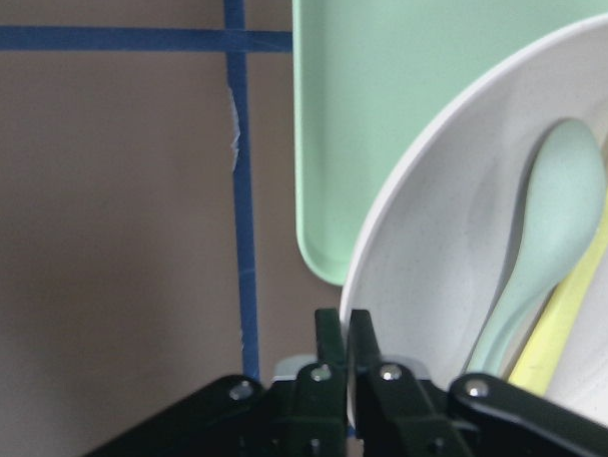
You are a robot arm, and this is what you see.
(1) Measure how far the point at 72,94 and the point at 475,58 are from each other. Give it in centimeters.
Solution: 20.4 cm.
(2) Give the 3D distance separating the point at 328,410 and the point at 501,357. Give it in centimeters.
Solution: 11.6 cm.
(3) how far between the point at 578,79 and the point at 380,236
Give it in centimeters.
Solution: 8.0 cm.
(4) Could you estimate how far the point at 328,410 is from the camera in centimeters?
Solution: 9.8 cm.
(5) Depth to the point at 380,236, please. Give it in centimeters.
Solution: 14.8 cm.
